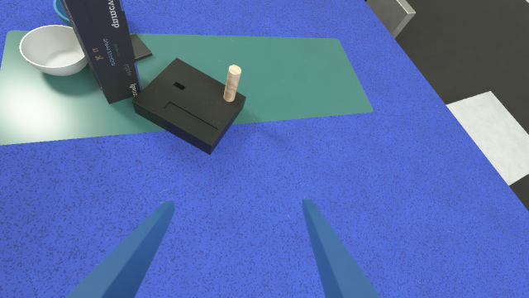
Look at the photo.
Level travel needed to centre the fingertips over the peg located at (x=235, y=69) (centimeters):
23.0 cm
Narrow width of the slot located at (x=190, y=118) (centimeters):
1.5 cm
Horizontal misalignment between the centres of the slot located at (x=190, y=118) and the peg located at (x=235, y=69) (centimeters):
7.2 cm
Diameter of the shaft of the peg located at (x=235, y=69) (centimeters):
1.7 cm
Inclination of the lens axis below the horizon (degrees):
59 degrees
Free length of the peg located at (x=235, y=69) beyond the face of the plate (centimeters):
6.2 cm
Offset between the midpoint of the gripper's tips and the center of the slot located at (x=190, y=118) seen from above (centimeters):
18.6 cm
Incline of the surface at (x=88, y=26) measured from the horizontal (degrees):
90 degrees
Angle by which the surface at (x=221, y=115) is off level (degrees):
0 degrees
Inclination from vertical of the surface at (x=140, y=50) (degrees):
89 degrees
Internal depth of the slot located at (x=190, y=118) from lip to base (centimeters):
0.3 cm
